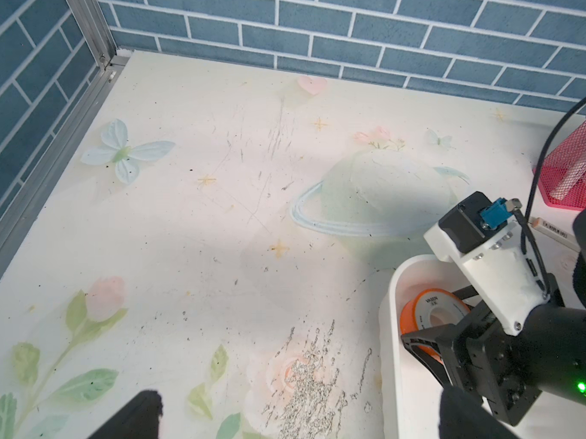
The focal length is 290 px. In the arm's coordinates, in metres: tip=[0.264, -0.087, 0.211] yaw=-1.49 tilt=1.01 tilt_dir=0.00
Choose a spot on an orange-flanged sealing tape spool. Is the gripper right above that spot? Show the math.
Orange-flanged sealing tape spool: pixel (434, 309)
Where the gripper would land: (270, 402)
Offset right in the picture ≈ 0.159 m
Offset up in the picture ≈ 0.075 m
Picture right, in the arm's axes = (cos(yaw), sin(yaw)) = (cos(-1.49), sin(-1.49)) = (0.081, -0.997)
Picture up, in the arm's axes = (-sin(yaw), cos(yaw)) = (0.997, 0.081)
Move = offset right × picture right + offset up × picture up = 0.159 × (0.081, -0.997) + 0.075 × (0.997, 0.081) = (0.088, -0.152) m
Target = tip + move = (0.264, -0.087) + (0.088, -0.152) = (0.352, -0.239) m
Length of the move = √(0.088² + (-0.152)²) = 0.176 m
Lined up (within 0.02 m)? 0.176 ≥ 0.02, so no
